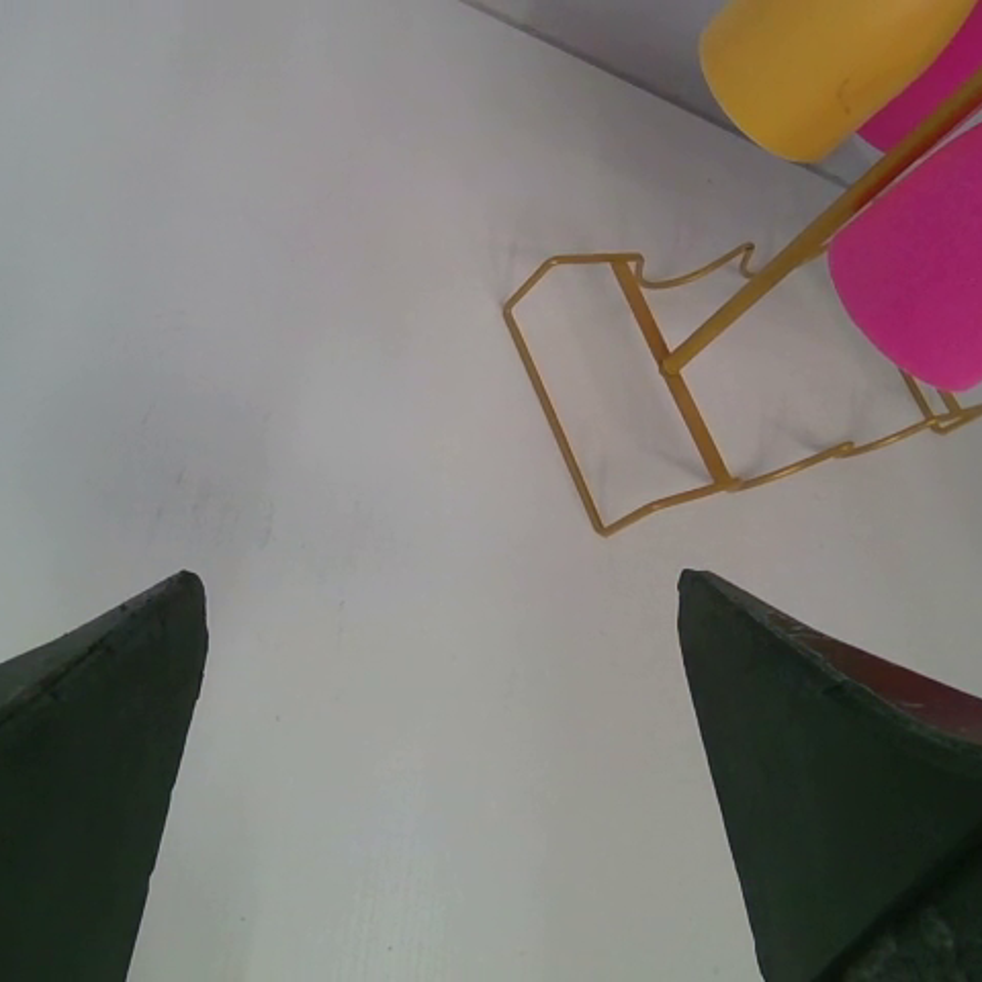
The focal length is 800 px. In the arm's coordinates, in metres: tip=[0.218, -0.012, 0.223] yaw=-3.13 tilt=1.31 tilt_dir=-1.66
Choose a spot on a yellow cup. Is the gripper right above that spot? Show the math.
Yellow cup: at (798, 70)
Going straight down, the gripper lands at: (255, 733)
Gap right in the picture ≈ 0.158 m
Gap up in the picture ≈ 0.235 m
Picture right, in the arm's axes = (cos(yaw), sin(yaw)) = (cos(-3.13), sin(-3.13)) = (-1.000, -0.012)
Picture up, in the arm's axes = (-sin(yaw), cos(yaw)) = (0.012, -1.000)
Move = gap right × picture right + gap up × picture up = 0.158 × (-1.000, -0.012) + 0.235 × (0.012, -1.000) = (-0.155, -0.237) m
Goal = tip + move = (0.218, -0.012) + (-0.155, -0.237) = (0.063, -0.249) m
Distance to move = √((-0.155)² + (-0.237)²) = 0.283 m
Lined up (within 0.02 m)? 0.283 ≥ 0.02, so no
